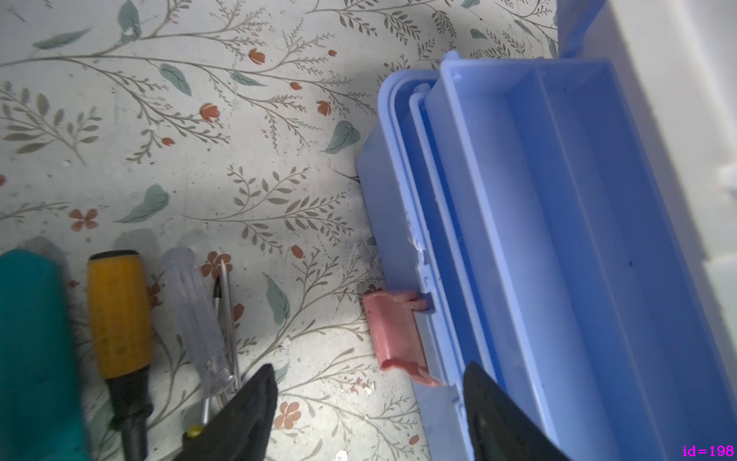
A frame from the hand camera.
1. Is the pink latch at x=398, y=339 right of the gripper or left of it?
right
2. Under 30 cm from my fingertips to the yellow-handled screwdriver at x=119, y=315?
yes
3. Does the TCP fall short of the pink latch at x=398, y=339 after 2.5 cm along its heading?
yes
